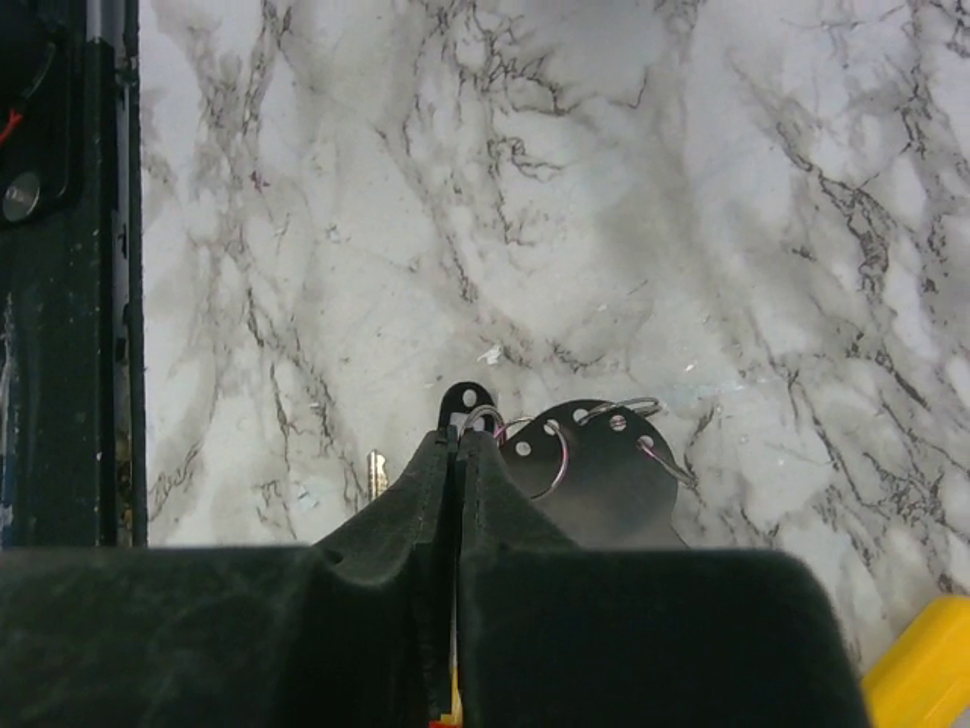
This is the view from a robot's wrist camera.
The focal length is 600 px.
Input: In this wrist-cam shot, is the loose silvery key blade located at (375, 473) on the left or the right side of the fingers?
Output: left
Input: Please report the left/right offset of the thin black tag located at (466, 402) from the gripper. Answer in cm. Count right as positive.
Output: -0.3
Input: how far ahead of the gripper tips is the loose silvery key blade located at (375, 473) along its axis
Answer in cm.
Output: 3.7
Input: How far forward is the thin black tag located at (466, 402), measured from the fingertips along where the gripper points, in cm?
Output: 5.3
